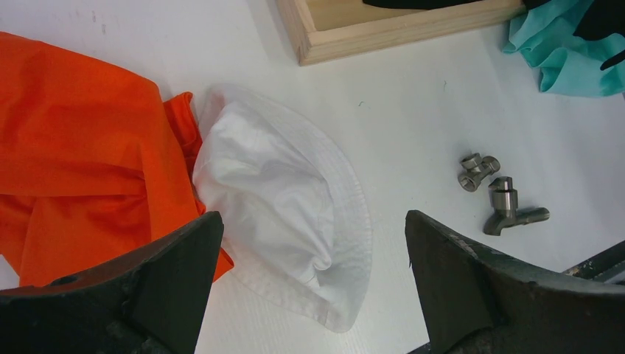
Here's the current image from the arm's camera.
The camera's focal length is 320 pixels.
### If you stood opposite the camera facing the lens, which side is the tap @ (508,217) on, left or right?
Left.

### If a hand at the photo's centre retreats from the tap, does it go right or left?
Left.

